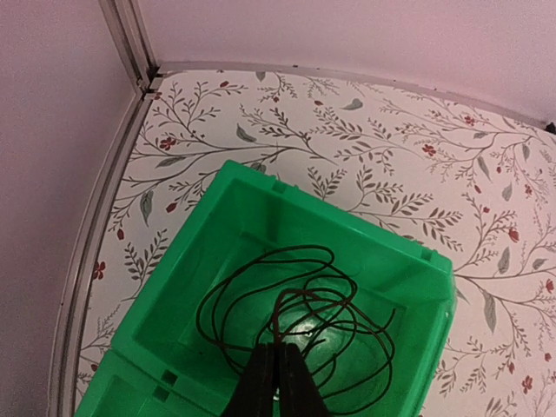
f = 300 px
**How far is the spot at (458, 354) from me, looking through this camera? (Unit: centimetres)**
Around 18.8 centimetres

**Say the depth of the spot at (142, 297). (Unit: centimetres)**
Around 12.9 centimetres

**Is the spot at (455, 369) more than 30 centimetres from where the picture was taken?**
No

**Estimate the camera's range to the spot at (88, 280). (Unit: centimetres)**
Around 22.4 centimetres

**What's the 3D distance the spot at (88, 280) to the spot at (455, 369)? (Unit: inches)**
Around 12.7 inches

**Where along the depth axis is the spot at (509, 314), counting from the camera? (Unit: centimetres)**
Around 19.9 centimetres

